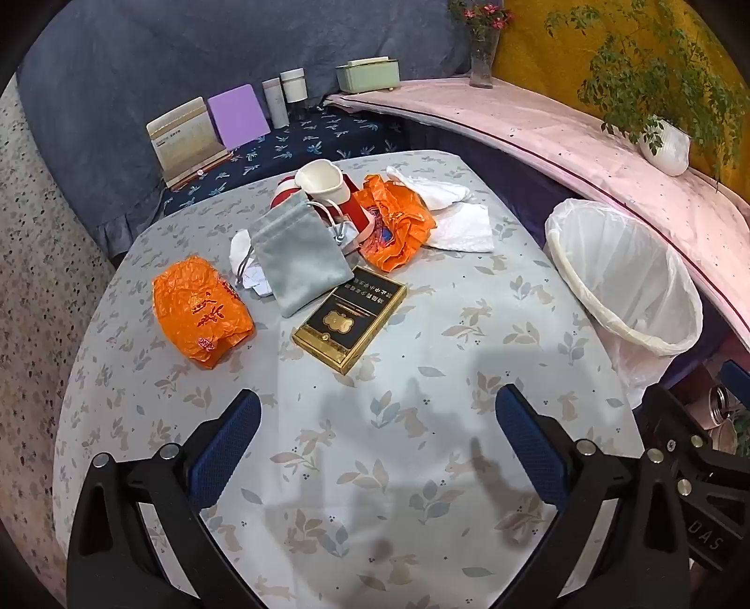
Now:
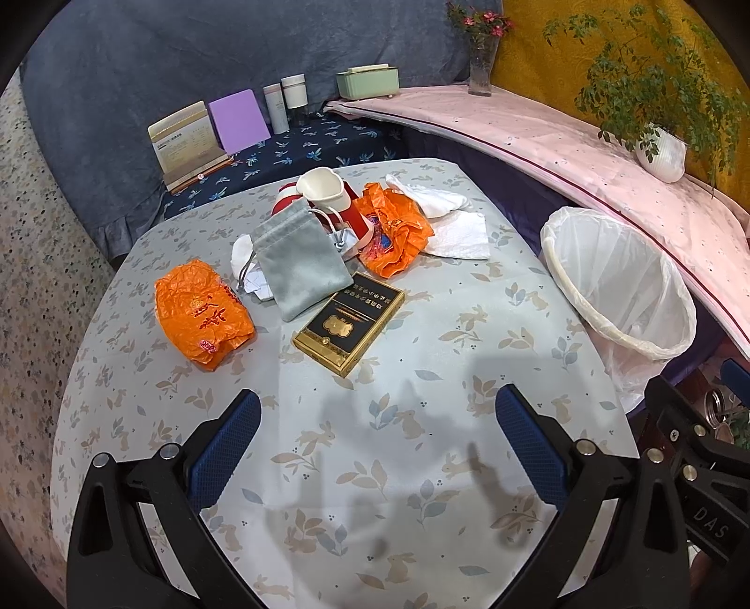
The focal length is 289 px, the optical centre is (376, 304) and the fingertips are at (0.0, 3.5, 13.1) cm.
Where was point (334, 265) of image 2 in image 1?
[334, 259]
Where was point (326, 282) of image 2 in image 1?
[325, 276]
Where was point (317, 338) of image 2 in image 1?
[317, 335]
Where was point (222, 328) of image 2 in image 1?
[220, 325]
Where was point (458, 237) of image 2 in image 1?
[461, 229]
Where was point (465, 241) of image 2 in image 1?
[468, 233]
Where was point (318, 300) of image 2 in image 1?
[317, 296]
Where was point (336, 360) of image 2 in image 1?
[336, 357]
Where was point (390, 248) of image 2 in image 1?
[391, 241]
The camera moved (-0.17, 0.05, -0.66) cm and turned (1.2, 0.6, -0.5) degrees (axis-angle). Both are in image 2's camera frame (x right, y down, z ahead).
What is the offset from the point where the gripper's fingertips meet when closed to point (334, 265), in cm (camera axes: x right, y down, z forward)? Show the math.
Same point in image 1: (334, 259)
Lens distortion: small
Corrected for the turn = (334, 259) rotated by (-1.2, -0.6, 0.5) degrees = (331, 265)
Shift in x = 331 - 334 = -3 px, too small to triangulate
Estimated depth ≈ 25.9 cm
Right of the camera = (x - centre x) × depth / focal length = (334 - 376) × 25.9 / 289 = -3.8 cm
Down from the camera = (y - centre y) × depth / focal length = (265 - 304) × 25.9 / 289 = -3.5 cm
Offset = (right, down, depth) - fingertips = (-3.8, -3.5, 25.9) - (0.0, 3.5, 13.1) = (-3.8, -7.0, 12.8) cm
Between the fingers? no
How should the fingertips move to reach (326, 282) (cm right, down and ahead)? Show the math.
Same point in image 1: (325, 276)
Lens distortion: small
Corrected for the turn = (325, 276) rotated by (-1.2, -0.6, 0.5) degrees = (322, 282)
Shift in x = 322 - 326 = -4 px, too small to triangulate
Estimated depth ≈ 25.8 cm
Right of the camera = (x - centre x) × depth / focal length = (326 - 376) × 25.8 / 289 = -4.5 cm
Down from the camera = (y - centre y) × depth / focal length = (282 - 304) × 25.8 / 289 = -2.0 cm
Offset = (right, down, depth) - fingertips = (-4.5, -2.0, 25.8) - (0.0, 3.5, 13.1) = (-4.5, -5.5, 12.7) cm
Between the fingers? no
